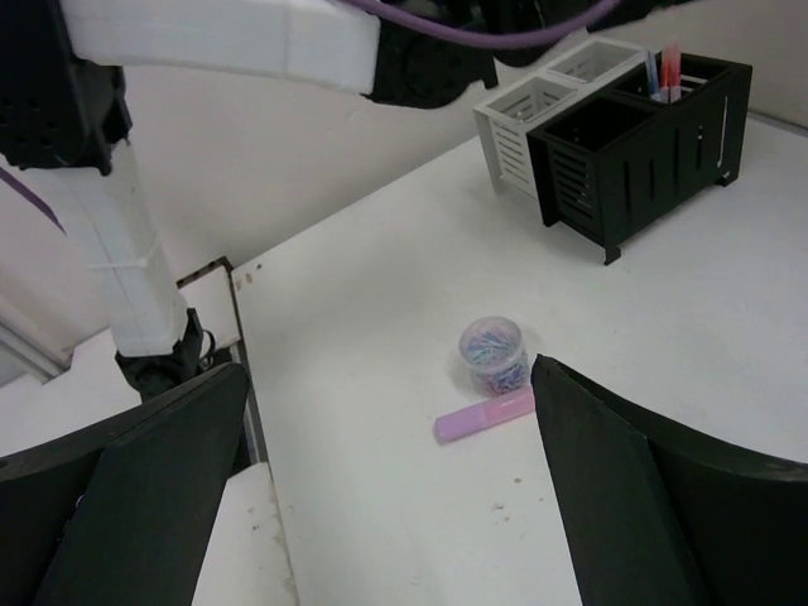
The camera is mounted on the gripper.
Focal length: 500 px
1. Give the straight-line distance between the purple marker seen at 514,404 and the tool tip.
about 32.2 centimetres
